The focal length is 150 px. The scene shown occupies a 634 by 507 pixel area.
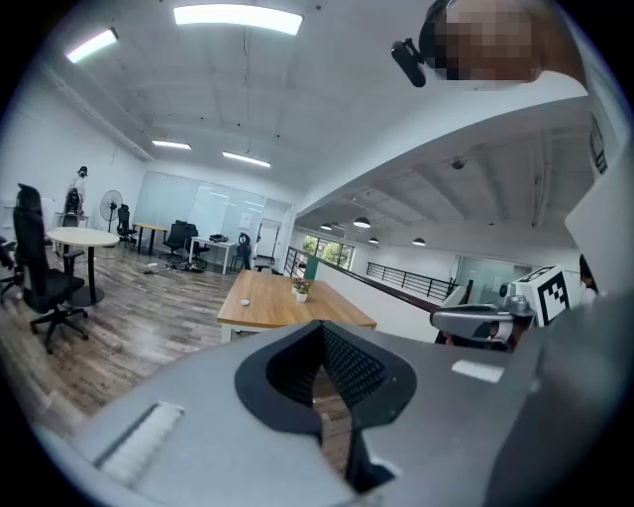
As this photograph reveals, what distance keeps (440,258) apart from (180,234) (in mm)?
9210

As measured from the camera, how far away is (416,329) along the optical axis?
2.315ft

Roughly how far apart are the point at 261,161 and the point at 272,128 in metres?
0.91

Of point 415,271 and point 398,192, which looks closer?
point 398,192

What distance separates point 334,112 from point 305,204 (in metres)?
2.35

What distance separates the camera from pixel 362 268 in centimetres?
849.2

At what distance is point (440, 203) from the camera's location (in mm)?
4224

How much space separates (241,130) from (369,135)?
132.67 inches

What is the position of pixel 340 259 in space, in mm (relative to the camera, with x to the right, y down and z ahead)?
(1069, 572, 7848)

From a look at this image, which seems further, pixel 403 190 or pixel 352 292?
pixel 403 190

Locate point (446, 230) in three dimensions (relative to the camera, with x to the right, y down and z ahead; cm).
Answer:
(533.2, -80.1, 520.2)

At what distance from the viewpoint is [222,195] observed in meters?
3.85

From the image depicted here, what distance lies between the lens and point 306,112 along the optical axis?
235.3 cm

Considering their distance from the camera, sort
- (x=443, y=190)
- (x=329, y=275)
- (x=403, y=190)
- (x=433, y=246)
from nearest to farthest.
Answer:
(x=329, y=275), (x=443, y=190), (x=403, y=190), (x=433, y=246)

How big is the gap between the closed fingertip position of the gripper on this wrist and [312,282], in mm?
1637

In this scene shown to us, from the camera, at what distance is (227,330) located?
0.62 meters

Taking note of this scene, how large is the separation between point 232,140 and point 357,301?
484.6cm

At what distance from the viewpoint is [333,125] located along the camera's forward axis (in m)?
2.59

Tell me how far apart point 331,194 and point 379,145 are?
1.23 m

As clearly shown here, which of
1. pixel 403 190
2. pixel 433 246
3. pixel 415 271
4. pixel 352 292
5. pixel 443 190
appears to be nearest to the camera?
pixel 352 292

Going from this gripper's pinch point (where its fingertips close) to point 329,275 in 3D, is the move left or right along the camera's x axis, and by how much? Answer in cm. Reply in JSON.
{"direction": "right", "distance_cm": 10.5}

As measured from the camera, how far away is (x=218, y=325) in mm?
1466

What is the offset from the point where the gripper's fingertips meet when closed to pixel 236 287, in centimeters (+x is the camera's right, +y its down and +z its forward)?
(-62.9, 23.3, 89.5)

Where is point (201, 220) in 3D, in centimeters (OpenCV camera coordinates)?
(-347.8, -84.8, 368.0)

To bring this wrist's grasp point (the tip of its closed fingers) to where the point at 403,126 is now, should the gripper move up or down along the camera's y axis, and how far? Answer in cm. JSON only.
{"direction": "up", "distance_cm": 125.7}

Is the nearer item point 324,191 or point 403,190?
point 324,191

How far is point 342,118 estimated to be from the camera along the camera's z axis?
236.7cm
